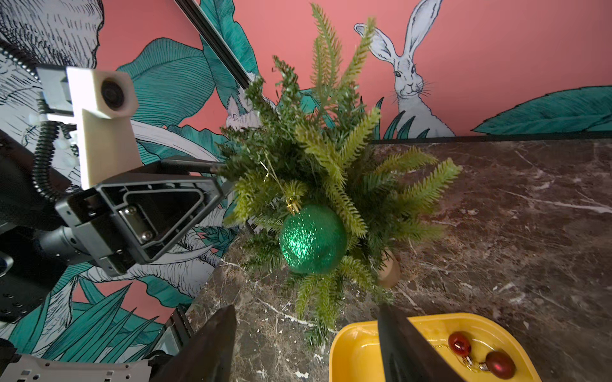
Does the glossy dark red ball at (460, 345) lie on the left-hand or right-hand side of the gripper?
right
left/right distance from the fingertips to the green ball at (313, 234)
I need it in inches. Just the number. Positive means right.
0.3
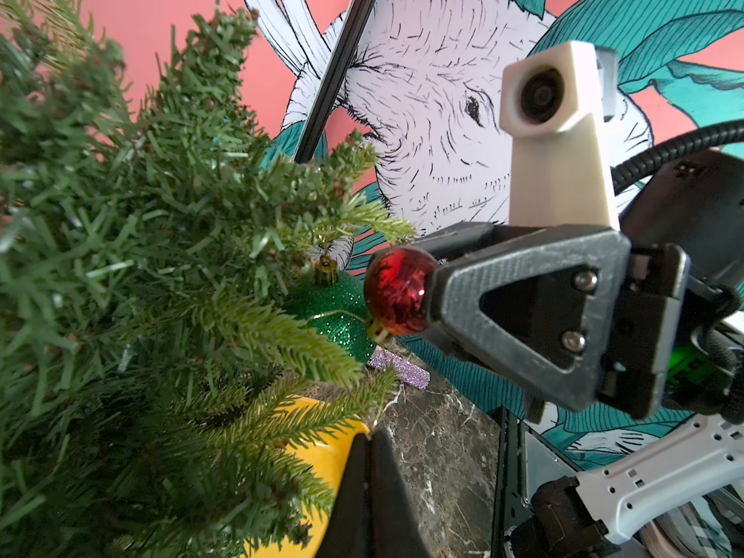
Does the glittery green ball at (335, 297) lie on the left-hand or right-hand side of the gripper?
left
left/right distance from the fingertips to the glossy dark red ball at (397, 274)
I need it in inches. Just the number. Count right as positive.
0.3
